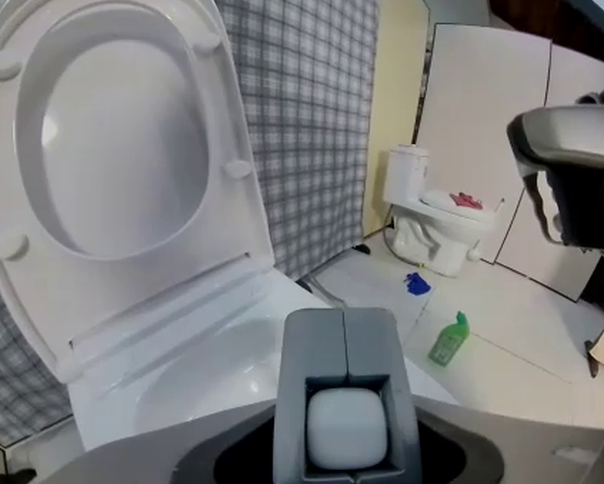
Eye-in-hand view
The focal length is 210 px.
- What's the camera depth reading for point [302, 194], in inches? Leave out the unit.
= 32.2
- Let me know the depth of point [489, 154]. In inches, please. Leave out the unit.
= 45.5
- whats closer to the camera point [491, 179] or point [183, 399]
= point [183, 399]
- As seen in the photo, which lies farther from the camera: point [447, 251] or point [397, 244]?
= point [397, 244]
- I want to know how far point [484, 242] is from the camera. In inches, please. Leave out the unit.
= 50.8
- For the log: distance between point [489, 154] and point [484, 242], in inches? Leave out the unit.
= 24.8
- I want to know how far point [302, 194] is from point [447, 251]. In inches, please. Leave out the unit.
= 35.1
